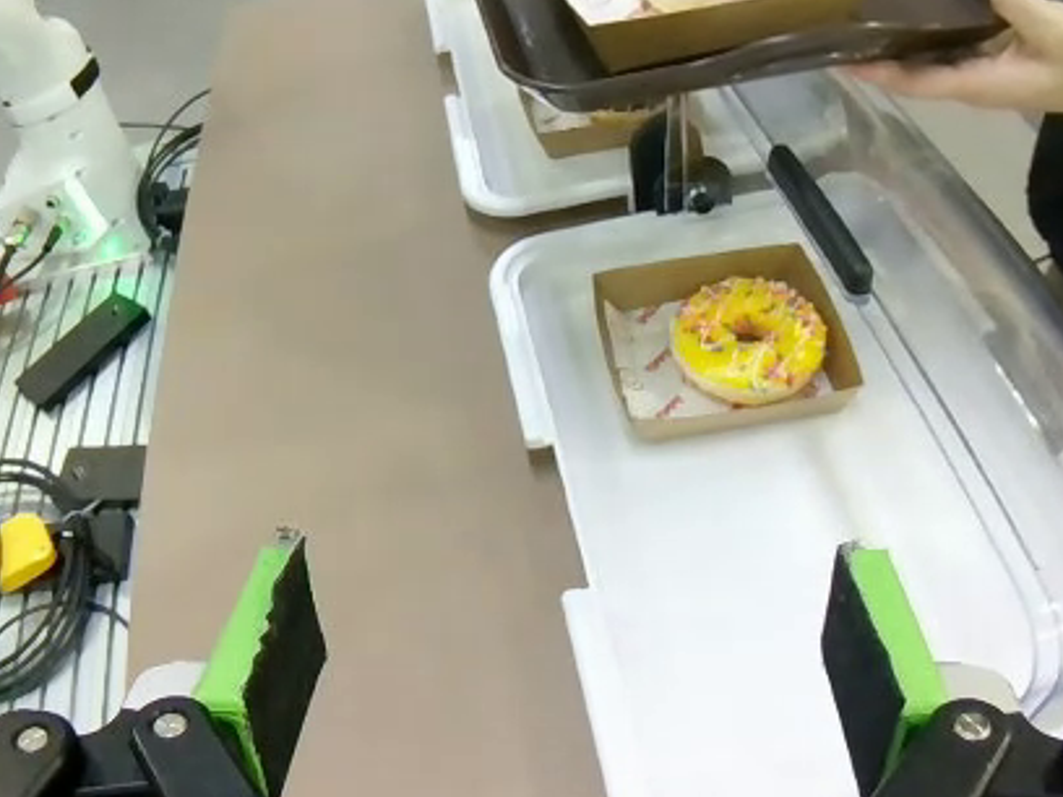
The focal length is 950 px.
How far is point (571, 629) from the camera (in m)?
0.448
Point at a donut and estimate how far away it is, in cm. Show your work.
Pixel: (746, 342)
Endpoints: (670, 342), (824, 342)
Apparent size = 824 - 670 = 154 px
Actual size: about 9.4 cm
Depth = focal length * actual size / apparent size = 950 * 9.4 / 154 = 58.0 cm
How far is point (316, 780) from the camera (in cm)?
42.9
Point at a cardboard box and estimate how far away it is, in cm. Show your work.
Pixel: (655, 285)
Endpoints: (608, 359), (842, 322)
Apparent size = sqrt((842 - 608)^2 + (359 - 322)^2) = 237 px
Actual size: about 14.8 cm
Depth = focal length * actual size / apparent size = 950 * 14.8 / 237 = 59.3 cm
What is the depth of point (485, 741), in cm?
43.8
